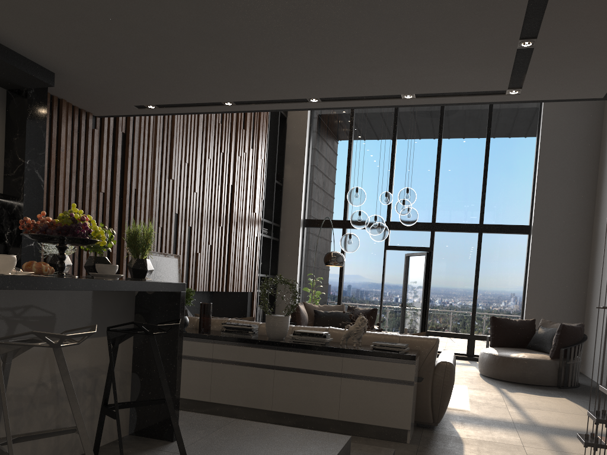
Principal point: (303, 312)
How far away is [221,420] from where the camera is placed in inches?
137

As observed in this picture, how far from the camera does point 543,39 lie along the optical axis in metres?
2.91

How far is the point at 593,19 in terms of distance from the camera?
105 inches

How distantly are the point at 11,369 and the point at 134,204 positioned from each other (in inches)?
146

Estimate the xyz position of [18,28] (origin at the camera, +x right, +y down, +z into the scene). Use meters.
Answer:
(-1.76, -1.75, 3.20)

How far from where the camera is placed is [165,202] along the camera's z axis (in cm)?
612

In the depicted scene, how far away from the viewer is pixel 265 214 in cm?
1006

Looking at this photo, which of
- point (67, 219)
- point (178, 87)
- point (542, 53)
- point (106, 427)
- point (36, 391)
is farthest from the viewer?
point (178, 87)

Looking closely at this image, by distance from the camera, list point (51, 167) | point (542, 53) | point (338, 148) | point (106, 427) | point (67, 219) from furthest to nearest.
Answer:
1. point (338, 148)
2. point (51, 167)
3. point (542, 53)
4. point (106, 427)
5. point (67, 219)

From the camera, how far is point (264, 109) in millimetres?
4407

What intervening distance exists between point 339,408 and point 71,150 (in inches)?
129

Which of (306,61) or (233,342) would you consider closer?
(306,61)

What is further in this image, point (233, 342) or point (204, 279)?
point (204, 279)

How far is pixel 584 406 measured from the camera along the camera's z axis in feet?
19.7

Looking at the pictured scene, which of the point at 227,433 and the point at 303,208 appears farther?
the point at 303,208

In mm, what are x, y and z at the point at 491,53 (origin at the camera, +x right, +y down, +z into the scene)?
(1125, -1554, 3112)

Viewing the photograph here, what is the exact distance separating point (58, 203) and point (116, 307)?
7.20ft

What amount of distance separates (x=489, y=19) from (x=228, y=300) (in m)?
6.48

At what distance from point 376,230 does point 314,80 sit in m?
2.56

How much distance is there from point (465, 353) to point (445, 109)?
15.1 ft

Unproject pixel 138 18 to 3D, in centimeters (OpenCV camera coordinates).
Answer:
(-95, -168, 298)

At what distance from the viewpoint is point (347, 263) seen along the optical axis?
10.4 metres

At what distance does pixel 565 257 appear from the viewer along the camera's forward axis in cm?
901
